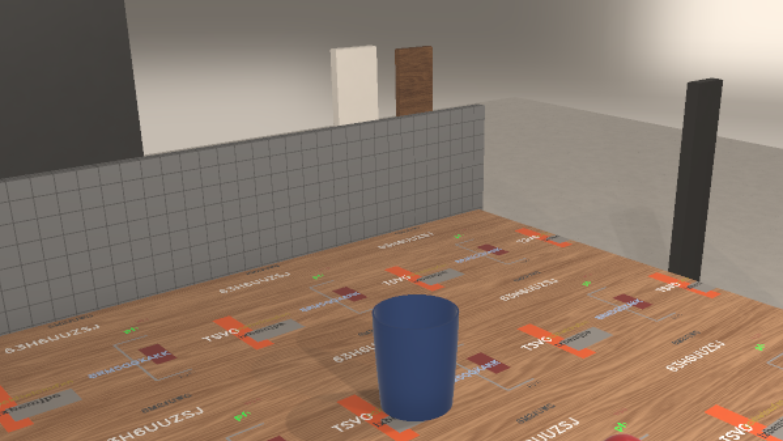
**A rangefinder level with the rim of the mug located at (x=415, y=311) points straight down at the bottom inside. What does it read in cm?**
10.9 centimetres

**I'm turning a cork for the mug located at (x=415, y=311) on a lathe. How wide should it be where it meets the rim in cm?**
9.2 centimetres

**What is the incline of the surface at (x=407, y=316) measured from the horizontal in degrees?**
88 deg

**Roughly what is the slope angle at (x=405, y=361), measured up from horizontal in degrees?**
87 deg

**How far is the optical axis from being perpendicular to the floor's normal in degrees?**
18 deg

